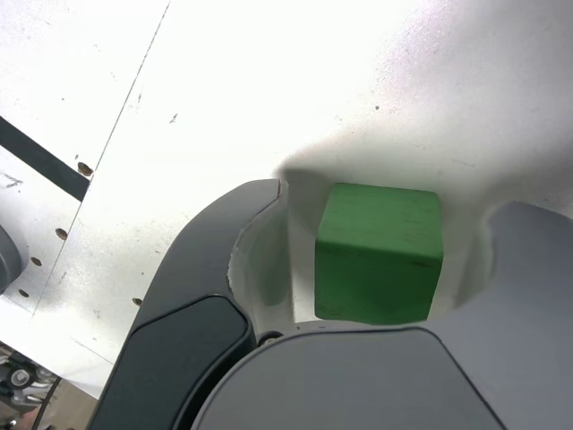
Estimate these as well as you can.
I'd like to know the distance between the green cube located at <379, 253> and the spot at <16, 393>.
about 372.8 cm

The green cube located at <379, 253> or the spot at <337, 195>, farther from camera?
the spot at <337, 195>

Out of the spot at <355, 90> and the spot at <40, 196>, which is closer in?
the spot at <355, 90>

